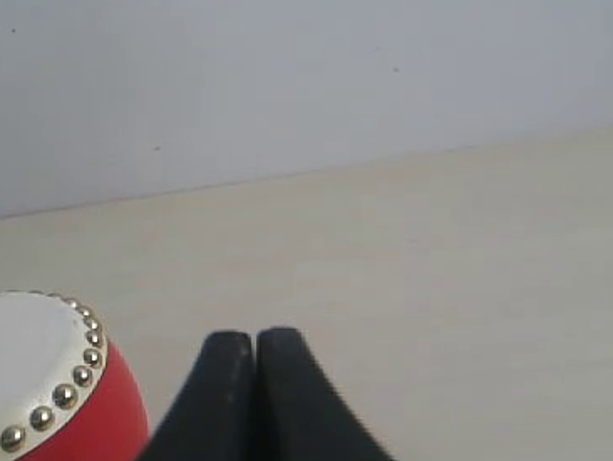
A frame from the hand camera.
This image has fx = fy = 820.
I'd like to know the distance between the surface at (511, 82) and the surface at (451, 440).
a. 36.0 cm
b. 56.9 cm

a.

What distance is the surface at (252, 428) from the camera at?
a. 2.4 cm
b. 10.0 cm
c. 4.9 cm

b.

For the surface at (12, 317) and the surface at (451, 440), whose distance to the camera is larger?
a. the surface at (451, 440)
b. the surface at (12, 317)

a.

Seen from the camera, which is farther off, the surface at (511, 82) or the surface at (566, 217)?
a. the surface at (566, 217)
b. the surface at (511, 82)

b.

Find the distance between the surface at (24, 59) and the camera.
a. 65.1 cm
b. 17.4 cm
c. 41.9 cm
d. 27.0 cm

a.

